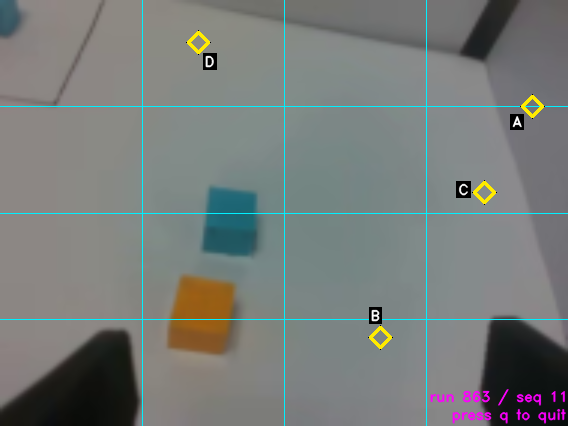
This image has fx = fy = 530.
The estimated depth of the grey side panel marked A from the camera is 568 mm.
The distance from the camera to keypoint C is 550 mm.
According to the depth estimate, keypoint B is 429 mm from the camera.
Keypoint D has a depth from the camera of 625 mm.
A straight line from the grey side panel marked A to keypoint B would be 315 mm long.
